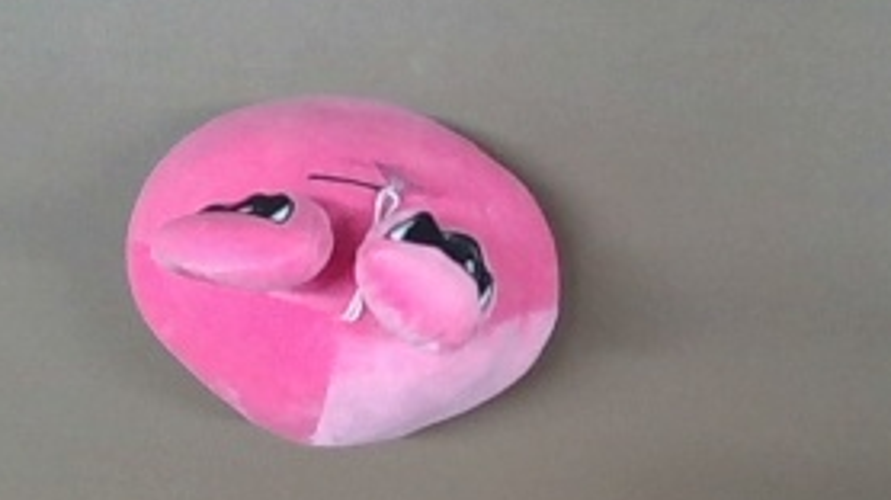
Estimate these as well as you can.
(1) Estimate the true distance between the small plush at 338,264 and the ear at 267,241. Measure in mm. No need to be exact.
Solution: 44
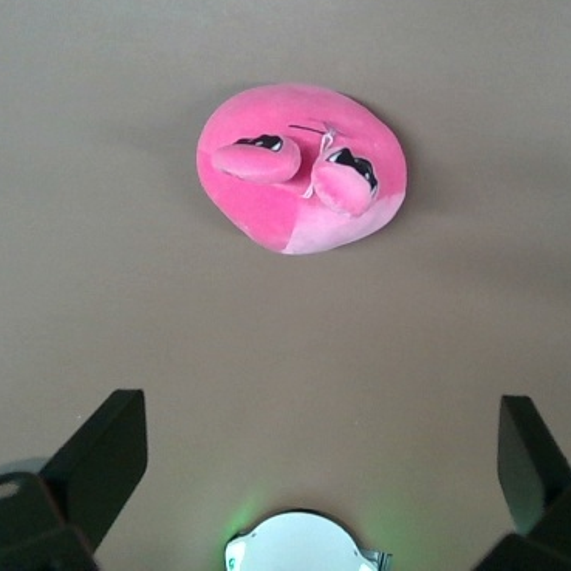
(2) Estimate the true distance between the ear at 268,160 and the small plush at 302,167. Measure in mm. No need to be exact.
Solution: 45
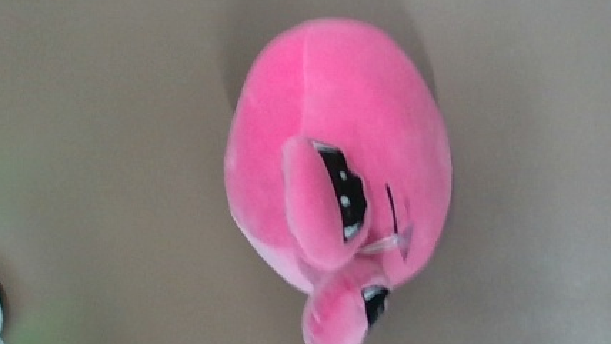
(3) Estimate the true distance between the small plush at 339,163 and the ear at 346,306. Measure in mm. No need to be exact.
Solution: 73
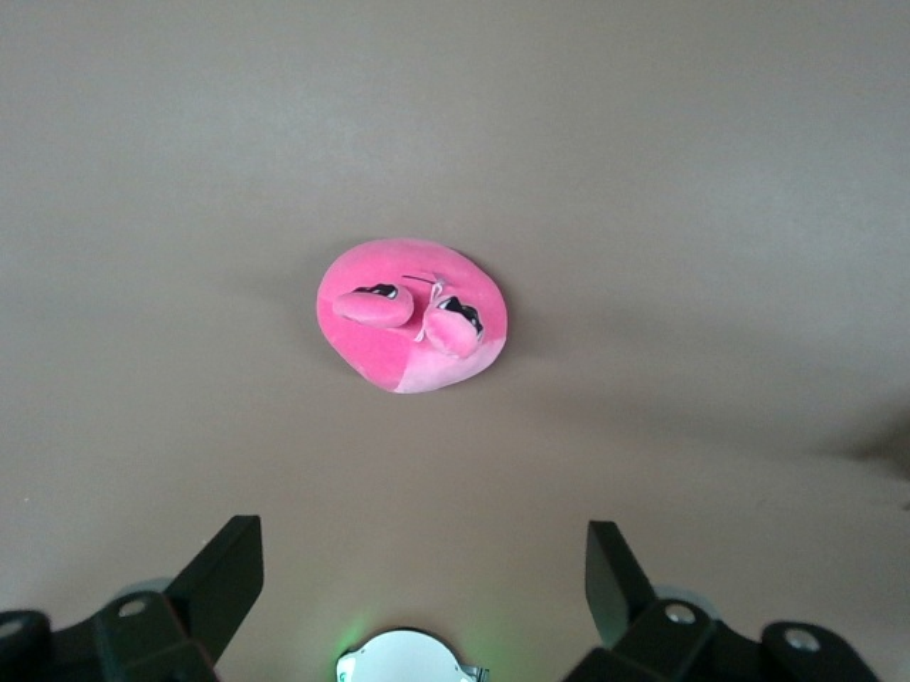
(4) Estimate the true distance between the ear at 380,306 and the small plush at 408,311. Measure in mm. No need to be exact.
Solution: 24
